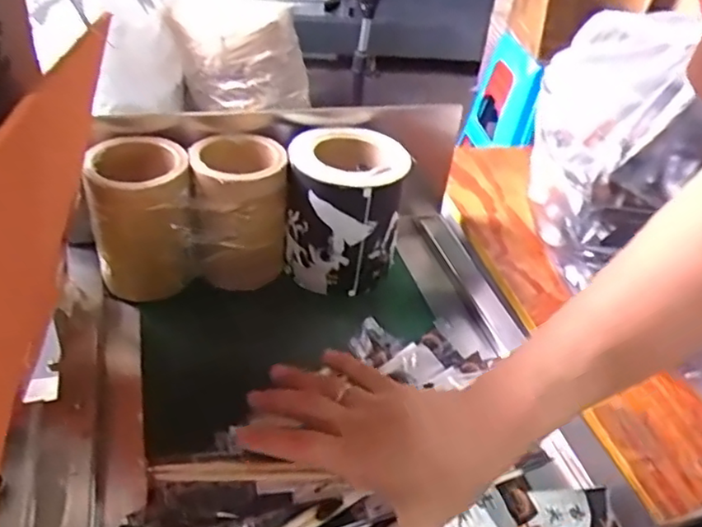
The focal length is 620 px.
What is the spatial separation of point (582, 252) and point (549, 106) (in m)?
0.194

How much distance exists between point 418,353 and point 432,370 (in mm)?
18

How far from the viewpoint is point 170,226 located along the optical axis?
0.593 meters

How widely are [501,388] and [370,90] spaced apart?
249.9 centimetres

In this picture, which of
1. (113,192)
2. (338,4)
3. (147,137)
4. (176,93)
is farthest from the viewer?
(338,4)

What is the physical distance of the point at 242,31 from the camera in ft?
5.508

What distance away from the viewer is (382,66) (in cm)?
268.2

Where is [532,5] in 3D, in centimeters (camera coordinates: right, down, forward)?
(48.4, -68.9, 166.4)

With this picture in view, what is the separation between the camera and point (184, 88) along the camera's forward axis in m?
1.832

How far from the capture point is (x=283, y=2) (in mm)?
1660

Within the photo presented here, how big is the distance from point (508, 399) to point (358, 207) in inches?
11.82

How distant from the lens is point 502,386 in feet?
1.164

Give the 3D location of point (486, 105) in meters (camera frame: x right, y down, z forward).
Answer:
(0.439, -0.511, 2.019)

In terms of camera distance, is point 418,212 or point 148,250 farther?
point 418,212

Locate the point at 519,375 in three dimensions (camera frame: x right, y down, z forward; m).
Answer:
(0.096, 0.063, 0.355)

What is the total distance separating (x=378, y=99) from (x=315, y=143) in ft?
7.315

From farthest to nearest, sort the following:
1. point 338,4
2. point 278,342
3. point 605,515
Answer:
1. point 338,4
2. point 278,342
3. point 605,515

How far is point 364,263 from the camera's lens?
2.148 feet

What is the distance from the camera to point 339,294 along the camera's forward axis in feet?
2.211

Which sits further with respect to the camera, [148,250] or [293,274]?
[293,274]

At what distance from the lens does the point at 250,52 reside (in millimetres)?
1747

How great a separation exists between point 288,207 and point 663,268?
0.391 m

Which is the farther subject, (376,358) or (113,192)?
(113,192)
